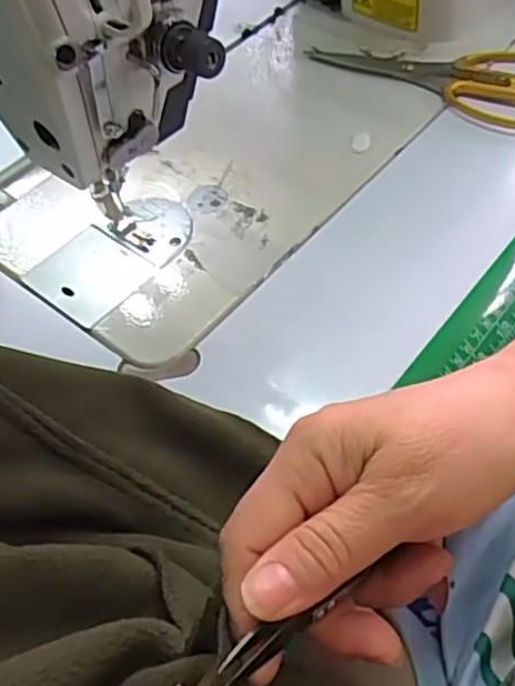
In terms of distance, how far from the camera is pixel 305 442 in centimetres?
21.9

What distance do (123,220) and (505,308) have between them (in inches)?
9.12

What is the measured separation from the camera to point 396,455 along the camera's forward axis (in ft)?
0.673

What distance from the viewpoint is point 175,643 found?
0.237 meters

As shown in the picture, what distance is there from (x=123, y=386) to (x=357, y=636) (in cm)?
15.7

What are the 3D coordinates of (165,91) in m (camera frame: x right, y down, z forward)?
(-0.045, -0.128, 0.358)

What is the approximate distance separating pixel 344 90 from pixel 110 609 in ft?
1.230

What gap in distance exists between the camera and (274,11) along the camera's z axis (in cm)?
56.4

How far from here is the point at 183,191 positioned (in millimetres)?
449

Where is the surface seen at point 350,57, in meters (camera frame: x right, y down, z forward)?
(0.071, -0.214, 0.508)

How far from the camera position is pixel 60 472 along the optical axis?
0.294m

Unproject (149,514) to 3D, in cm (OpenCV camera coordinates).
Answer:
(-4.3, 7.1, 30.0)

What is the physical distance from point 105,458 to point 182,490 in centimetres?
3.5

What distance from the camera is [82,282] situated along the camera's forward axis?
41.4cm

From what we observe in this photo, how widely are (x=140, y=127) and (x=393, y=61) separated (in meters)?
0.231

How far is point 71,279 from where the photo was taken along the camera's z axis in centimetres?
41.7

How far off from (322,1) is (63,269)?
32.0 cm

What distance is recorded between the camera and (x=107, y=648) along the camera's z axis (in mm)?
233
